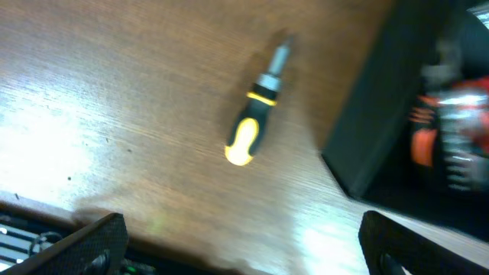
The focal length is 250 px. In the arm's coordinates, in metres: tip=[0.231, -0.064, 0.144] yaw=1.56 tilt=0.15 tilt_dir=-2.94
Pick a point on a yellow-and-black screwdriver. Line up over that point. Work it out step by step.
Yellow-and-black screwdriver: pixel (250, 127)
Going straight down, the gripper lands at: (248, 132)
Error right in the image ≈ 0.002 m
Error up in the image ≈ 0.005 m
Image right, in the arm's axes = (cos(yaw), sin(yaw)) = (cos(1.56), sin(1.56)) = (0.011, 1.000)
Image up, in the arm's axes = (-sin(yaw), cos(yaw)) = (-1.000, 0.011)
Move = error right × image right + error up × image up = 0.002 × (0.011, 1.000) + 0.005 × (-1.000, 0.011) = (-0.005, 0.002) m
New position = tip + move = (0.231, -0.064) + (-0.005, 0.002) = (0.226, -0.062) m
Length of the move = √((-0.005)² + 0.002²) = 0.005 m
Lined up already (within 0.02 m)? 0.005 < 0.02, so yes
